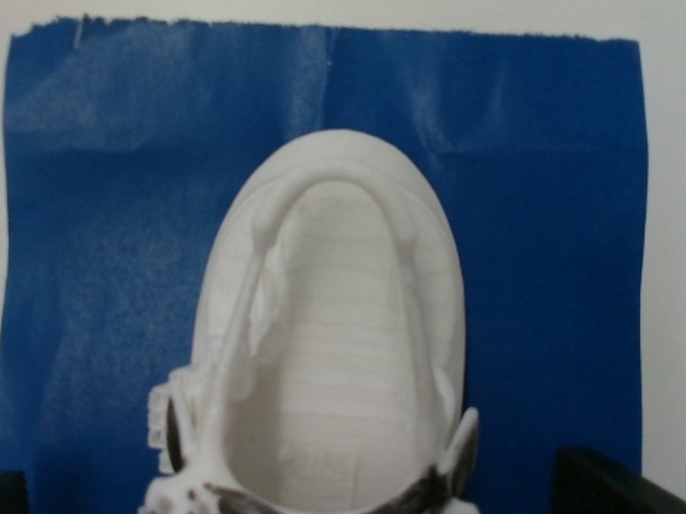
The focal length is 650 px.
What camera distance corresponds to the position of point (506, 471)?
11.3cm

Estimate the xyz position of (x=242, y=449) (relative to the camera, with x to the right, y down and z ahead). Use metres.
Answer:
(-0.017, 0.032, 0.106)

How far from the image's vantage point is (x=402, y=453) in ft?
0.345

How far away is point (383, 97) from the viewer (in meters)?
0.110

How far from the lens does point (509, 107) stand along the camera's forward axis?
0.109m

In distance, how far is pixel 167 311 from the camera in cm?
11.1

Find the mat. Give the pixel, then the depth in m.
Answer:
[119, 214], 0.110 m

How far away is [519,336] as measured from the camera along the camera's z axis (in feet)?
0.364

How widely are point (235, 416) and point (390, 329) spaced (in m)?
0.029

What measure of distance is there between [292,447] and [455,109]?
0.063 m

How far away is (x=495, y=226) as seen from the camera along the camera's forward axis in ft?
0.360

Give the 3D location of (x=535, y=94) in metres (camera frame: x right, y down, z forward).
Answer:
(0.032, -0.027, 0.108)

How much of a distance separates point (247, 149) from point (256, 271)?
0.072 ft

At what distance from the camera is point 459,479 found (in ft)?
0.345

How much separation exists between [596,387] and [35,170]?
0.336ft

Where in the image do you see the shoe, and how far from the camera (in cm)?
[340,343], 10.4 cm
